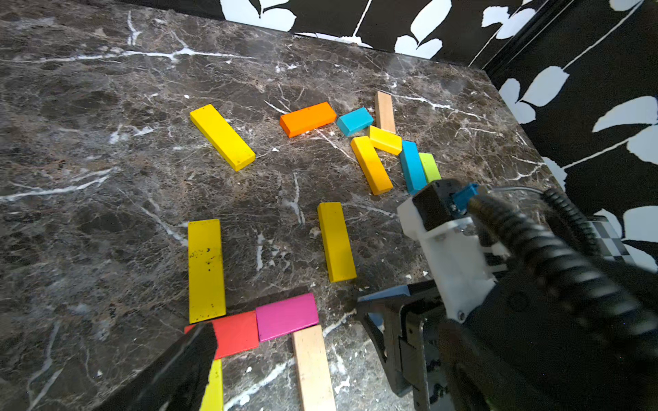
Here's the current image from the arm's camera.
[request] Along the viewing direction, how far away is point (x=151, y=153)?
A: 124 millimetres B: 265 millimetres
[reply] B: 265 millimetres
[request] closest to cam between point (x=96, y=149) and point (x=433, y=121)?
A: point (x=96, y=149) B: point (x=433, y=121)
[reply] A: point (x=96, y=149)
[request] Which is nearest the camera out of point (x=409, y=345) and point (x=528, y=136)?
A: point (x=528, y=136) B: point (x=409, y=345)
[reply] B: point (x=409, y=345)
